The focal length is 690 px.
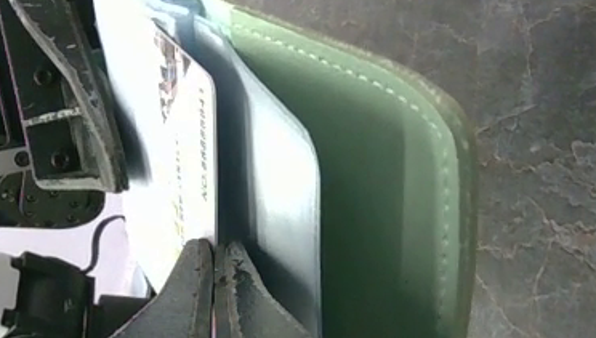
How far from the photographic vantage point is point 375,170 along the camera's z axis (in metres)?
0.117

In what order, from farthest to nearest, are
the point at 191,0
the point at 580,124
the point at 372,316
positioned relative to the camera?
the point at 580,124
the point at 191,0
the point at 372,316

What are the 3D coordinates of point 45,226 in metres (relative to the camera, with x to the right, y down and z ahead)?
(-0.145, 0.033, 0.384)

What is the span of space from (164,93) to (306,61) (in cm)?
4.5

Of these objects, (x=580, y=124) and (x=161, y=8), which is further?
(x=580, y=124)

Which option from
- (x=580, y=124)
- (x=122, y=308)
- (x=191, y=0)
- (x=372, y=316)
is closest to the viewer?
(x=372, y=316)

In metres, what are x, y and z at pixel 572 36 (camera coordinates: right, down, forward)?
(0.072, -0.035, 0.193)

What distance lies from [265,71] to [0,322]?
1.385 ft

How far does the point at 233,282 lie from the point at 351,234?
22 mm

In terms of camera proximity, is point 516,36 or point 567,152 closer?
point 567,152

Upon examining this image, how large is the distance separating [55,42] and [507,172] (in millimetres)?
139

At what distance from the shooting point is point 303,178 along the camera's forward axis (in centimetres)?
11.8

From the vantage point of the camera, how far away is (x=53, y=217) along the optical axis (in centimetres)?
38.0

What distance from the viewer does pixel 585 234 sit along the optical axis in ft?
0.588

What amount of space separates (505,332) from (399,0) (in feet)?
0.471

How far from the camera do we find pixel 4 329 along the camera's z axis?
47.7cm

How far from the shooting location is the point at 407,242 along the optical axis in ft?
0.371

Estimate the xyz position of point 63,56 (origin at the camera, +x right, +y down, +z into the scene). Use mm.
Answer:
(-70, -33, 199)

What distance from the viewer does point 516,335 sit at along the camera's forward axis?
19.7 cm

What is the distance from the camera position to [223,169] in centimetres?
14.2

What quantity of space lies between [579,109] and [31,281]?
1.440ft

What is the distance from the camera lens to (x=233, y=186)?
0.459 feet

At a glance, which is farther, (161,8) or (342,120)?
(161,8)
